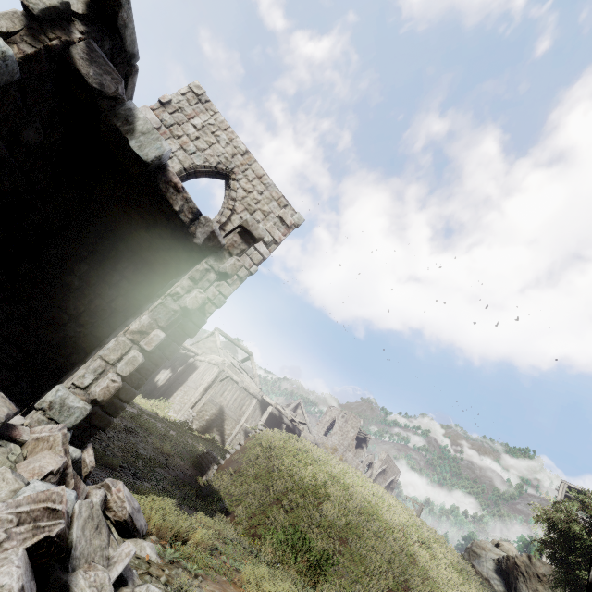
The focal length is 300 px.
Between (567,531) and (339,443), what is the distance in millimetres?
27436

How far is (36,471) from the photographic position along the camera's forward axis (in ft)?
8.39

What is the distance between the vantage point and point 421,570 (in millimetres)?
7359

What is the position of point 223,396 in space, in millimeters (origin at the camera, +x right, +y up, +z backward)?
(-5972, -8254, -24344)

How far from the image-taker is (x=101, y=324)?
26.8 feet

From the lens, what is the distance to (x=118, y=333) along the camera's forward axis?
5.00 m

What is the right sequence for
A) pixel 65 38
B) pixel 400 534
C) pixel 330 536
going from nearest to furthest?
pixel 65 38, pixel 330 536, pixel 400 534

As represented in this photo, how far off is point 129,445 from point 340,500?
7982 mm

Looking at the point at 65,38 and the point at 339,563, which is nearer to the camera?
the point at 65,38

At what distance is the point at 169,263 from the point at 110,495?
4.81 m

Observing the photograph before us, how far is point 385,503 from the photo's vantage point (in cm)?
920

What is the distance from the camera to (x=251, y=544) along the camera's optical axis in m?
6.58

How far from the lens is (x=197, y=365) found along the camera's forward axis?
26250mm

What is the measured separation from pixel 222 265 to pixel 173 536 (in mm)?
4182

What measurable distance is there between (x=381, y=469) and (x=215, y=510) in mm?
41539

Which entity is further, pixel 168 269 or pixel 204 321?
pixel 204 321

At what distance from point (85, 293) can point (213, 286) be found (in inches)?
138

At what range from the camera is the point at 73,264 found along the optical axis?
7949mm

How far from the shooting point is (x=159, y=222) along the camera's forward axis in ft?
17.9

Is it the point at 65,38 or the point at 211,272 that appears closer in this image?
the point at 65,38

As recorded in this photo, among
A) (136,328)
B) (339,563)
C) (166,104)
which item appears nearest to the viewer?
(136,328)

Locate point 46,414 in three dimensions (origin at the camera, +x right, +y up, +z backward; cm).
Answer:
(-308, -147, -366)

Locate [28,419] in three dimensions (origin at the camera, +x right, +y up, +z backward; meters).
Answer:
(-3.22, -1.48, -3.56)
